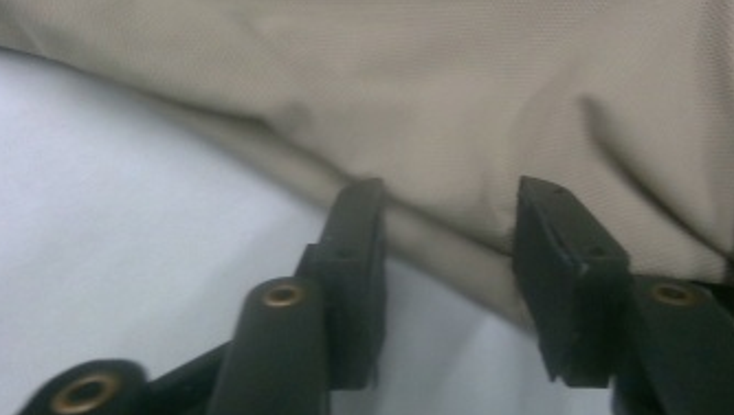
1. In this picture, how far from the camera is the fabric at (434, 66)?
The depth is 11.2 centimeters.
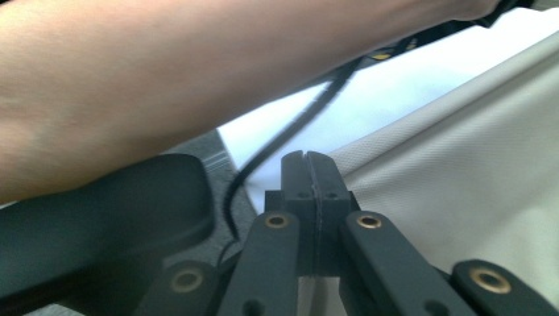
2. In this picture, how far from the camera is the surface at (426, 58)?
The depth is 37.7 centimeters.
